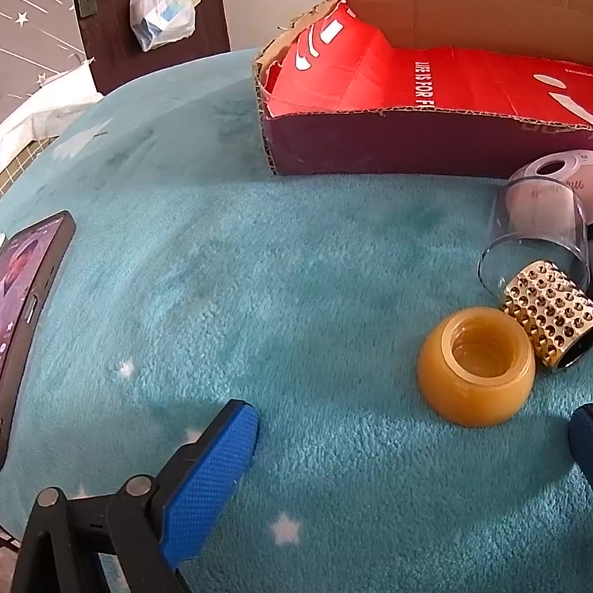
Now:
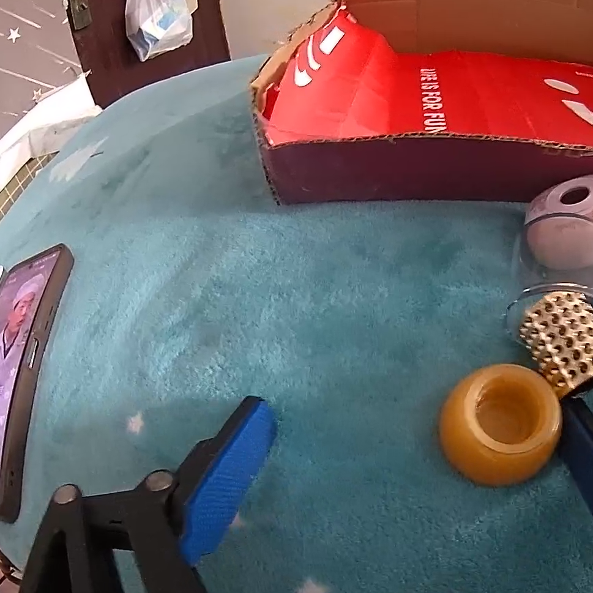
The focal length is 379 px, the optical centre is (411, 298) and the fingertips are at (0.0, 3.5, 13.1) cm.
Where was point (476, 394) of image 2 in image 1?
[452, 333]
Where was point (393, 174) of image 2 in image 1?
[383, 148]
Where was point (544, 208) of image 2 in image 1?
[521, 176]
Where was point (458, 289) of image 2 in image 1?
[439, 249]
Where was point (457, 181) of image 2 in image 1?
[442, 155]
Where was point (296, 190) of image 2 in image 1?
[292, 161]
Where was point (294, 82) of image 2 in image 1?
[294, 66]
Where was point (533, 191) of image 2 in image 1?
[513, 168]
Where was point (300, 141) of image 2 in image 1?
[299, 112]
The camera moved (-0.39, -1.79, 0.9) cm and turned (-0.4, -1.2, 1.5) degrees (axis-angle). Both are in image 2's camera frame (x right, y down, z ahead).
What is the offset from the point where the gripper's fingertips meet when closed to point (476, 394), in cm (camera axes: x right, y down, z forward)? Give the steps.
Match in image 1: (452, 333)
Lens distortion: small
Corrected for the turn = (452, 333) rotated by (0.4, 1.2, -1.5) degrees = (461, 329)
Parallax in y = 329 − 394 = -65 px
Pixels from centre = 329 − 298 = 31 px
Depth = (focal length × move down − pixels from centre × move ahead) ÷ parallax = (379 × (-1.79) − 31 × 0.9) ÷ (-65) = (-678.41 − 27.9) ÷ (-65) = -706.31 ÷ (-65) = 10.9 cm
Right of the camera = (x − centre x) × depth ÷ focal length = (476 − 411) × 10.9 ÷ 379 = 1.9 cm
Down from the camera = (y − centre y) × depth ÷ focal length = (394 − 298) × 10.9 ÷ 379 = 2.8 cm
Offset = (right, down, depth) − fingertips = (1.9, 2.8, 10.9) − (0.0, 3.5, 13.1) = (1.9, -0.7, -2.2) cm
Between the fingers? maybe
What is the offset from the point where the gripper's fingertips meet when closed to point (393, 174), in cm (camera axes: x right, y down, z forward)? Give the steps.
Match in image 1: (383, 148)
Lens distortion: too large to triangulate
Depth ≈ 15.9 cm
Right of the camera ≈ -0.8 cm
Down from the camera ≈ -5.4 cm
Offset = (right, down, depth) − fingertips = (-0.8, -5.4, 15.9) − (0.0, 3.5, 13.1) = (-0.8, -8.9, 2.8) cm
Between the fingers? no
